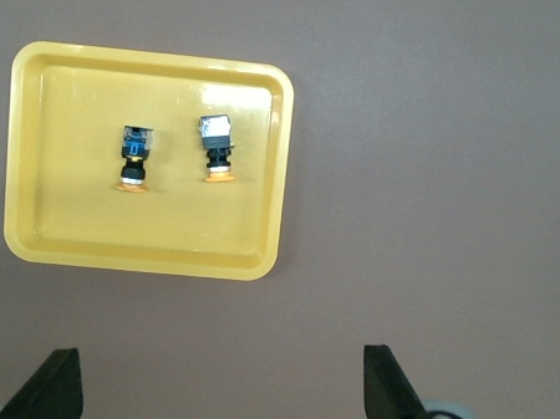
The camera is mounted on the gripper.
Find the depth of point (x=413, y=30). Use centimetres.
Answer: 59.0 centimetres
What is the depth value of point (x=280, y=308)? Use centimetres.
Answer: 63.2 centimetres
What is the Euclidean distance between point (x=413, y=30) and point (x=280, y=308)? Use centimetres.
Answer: 38.9 centimetres
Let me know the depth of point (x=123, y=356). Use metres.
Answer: 0.624 metres
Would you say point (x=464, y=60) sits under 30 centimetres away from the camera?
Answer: no
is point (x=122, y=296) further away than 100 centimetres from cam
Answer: no
